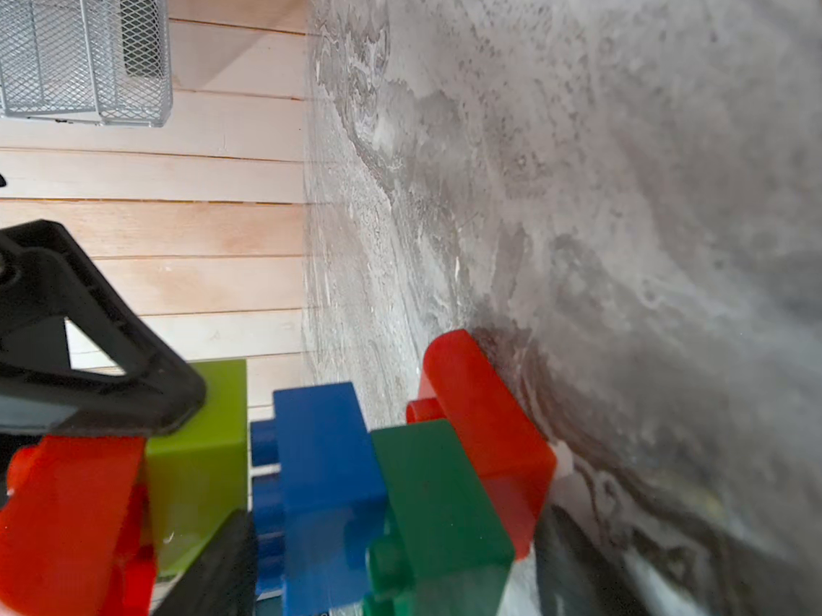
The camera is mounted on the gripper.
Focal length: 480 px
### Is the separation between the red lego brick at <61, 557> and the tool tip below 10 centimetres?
yes

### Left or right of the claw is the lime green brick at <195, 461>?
left

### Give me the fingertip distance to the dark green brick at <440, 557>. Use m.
0.018 metres

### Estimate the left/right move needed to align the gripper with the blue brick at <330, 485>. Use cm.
left: 1.4 centimetres

